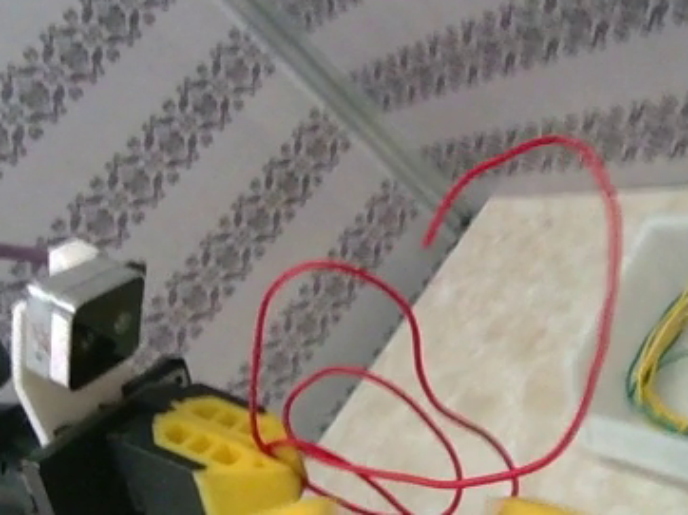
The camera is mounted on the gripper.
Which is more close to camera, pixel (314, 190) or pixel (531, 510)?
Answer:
pixel (531, 510)
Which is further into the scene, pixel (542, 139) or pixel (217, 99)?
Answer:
pixel (217, 99)
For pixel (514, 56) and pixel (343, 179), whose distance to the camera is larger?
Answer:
pixel (343, 179)
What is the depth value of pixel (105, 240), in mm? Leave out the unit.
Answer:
847
